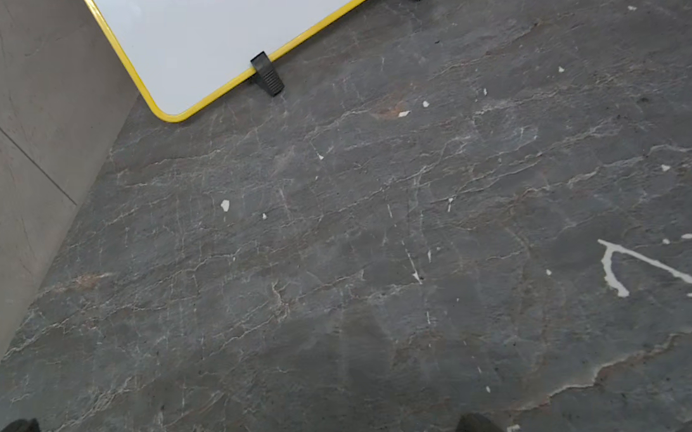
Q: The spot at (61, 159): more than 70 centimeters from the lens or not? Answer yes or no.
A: no
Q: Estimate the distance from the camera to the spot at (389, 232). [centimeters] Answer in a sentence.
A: The spot at (389, 232) lies at roughly 23.9 centimeters from the camera.
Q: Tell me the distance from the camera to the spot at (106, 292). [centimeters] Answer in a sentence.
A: From the viewpoint of this photo, the spot at (106, 292) is 25.9 centimeters away.
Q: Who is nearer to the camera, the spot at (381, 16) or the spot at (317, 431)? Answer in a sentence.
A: Looking at the spot at (381, 16) and the spot at (317, 431), the camera sits closer to the spot at (317, 431).
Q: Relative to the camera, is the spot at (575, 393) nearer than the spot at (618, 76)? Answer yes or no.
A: yes
